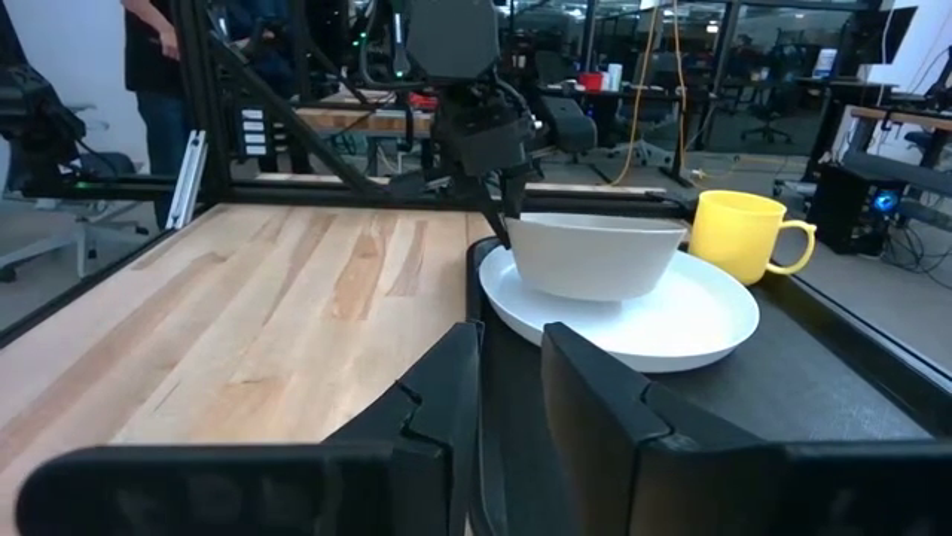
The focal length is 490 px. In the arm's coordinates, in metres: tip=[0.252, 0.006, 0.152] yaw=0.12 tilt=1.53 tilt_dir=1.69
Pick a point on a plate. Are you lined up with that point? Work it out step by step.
Plate: pixel (670, 319)
Spot straight below the gripper: below the picture
Offset right in the picture ≈ 0.171 m
Offset up in the picture ≈ 0.300 m
Picture right, in the arm's axes = (cos(yaw), sin(yaw)) = (cos(0.12), sin(0.12)) = (0.993, 0.120)
Picture up, in the arm's axes = (-sin(yaw), cos(yaw)) = (-0.120, 0.993)
Move = offset right × picture right + offset up × picture up = 0.171 × (0.993, 0.120) + 0.300 × (-0.120, 0.993) = (0.134, 0.318) m
Target = tip + move = (0.252, 0.006) + (0.134, 0.318) = (0.386, 0.324) m
Distance to move = √(0.134² + 0.318²) = 0.345 m
Lined up (within 0.02 m)? 0.345 ≥ 0.02, so no
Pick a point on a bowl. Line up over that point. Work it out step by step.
Bowl: pixel (588, 253)
Spot straight below the gripper: below the picture
Offset right in the picture ≈ 0.079 m
Offset up in the picture ≈ 0.259 m
Picture right, in the arm's axes = (cos(yaw), sin(yaw)) = (cos(0.12), sin(0.12)) = (0.993, 0.120)
Picture up, in the arm's axes = (-sin(yaw), cos(yaw)) = (-0.120, 0.993)
Move = offset right × picture right + offset up × picture up = 0.079 × (0.993, 0.120) + 0.259 × (-0.120, 0.993) = (0.047, 0.267) m
Target = tip + move = (0.252, 0.006) + (0.047, 0.267) = (0.299, 0.273) m
Distance to move = √(0.047² + 0.267²) = 0.271 m
Lined up to begin with (within 0.02 m)? 0.271 ≥ 0.02, so no
